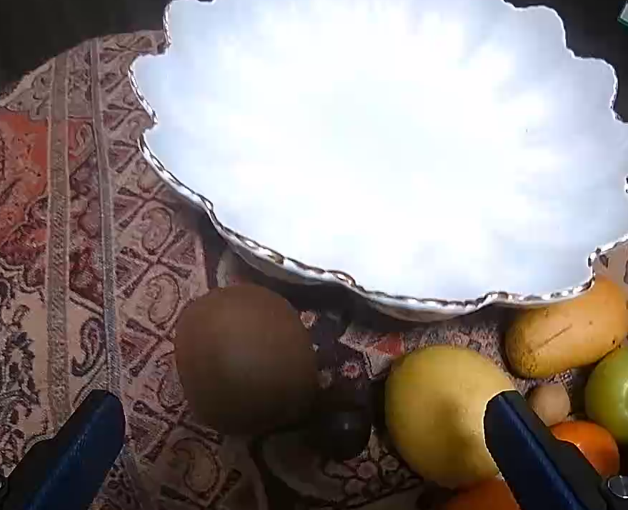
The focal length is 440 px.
1. In terms of distance to the camera, which is greater: point [293, 89] or point [478, 473]?
point [293, 89]
2. How far is point [76, 153] from me, looking through this camera in m? Just the number.
0.255
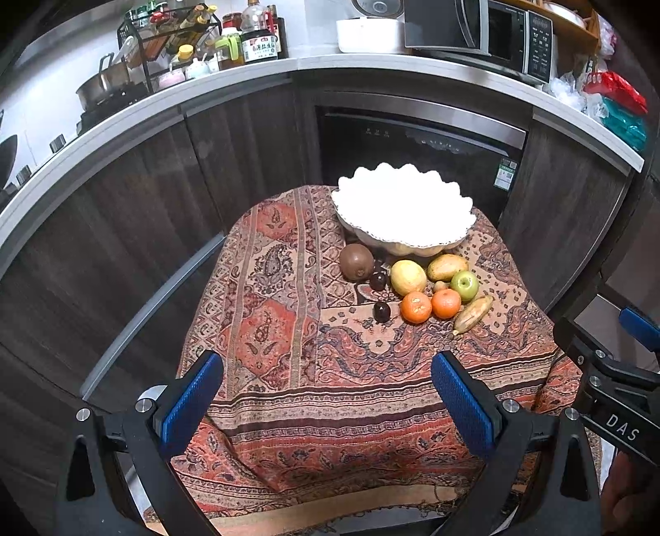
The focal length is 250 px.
3. In terms of distance to the camera, which is greater: point [333, 118] or point [386, 110]?
point [333, 118]
4. How far is point [283, 219] from me, looking through this camera in m? Just the number.
0.544
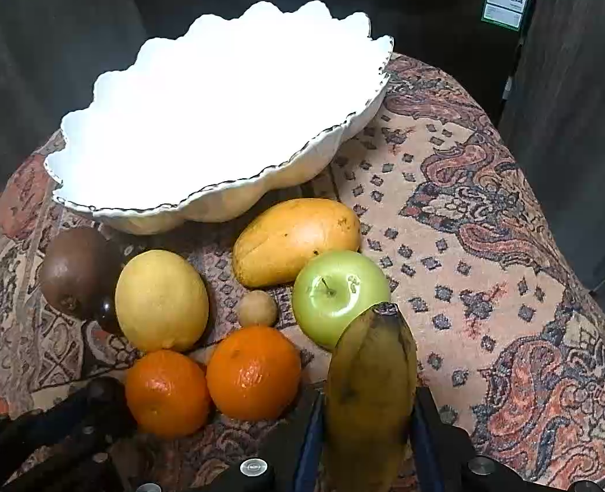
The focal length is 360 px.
5. In terms of distance to the camera, which is greater: point [330, 73] or point [465, 242]?
point [330, 73]
6. How far is point [343, 229] from me, looking through this camera in m? Just the number.
0.193
